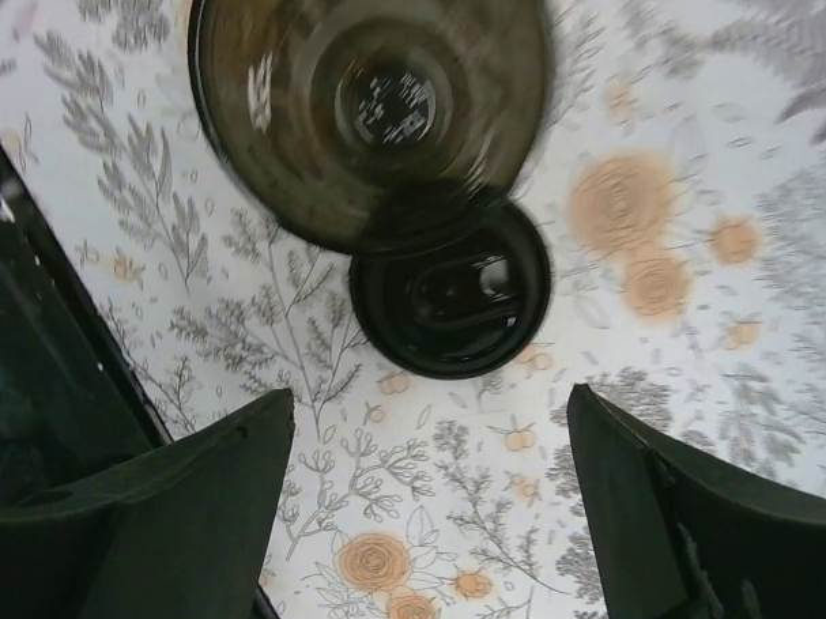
1. How far does the lid at [336, 102] sit from the gripper fingertips? Reply in plain English.
Measured at the fingertips, my distance to the lid at [336, 102] is 5 in.
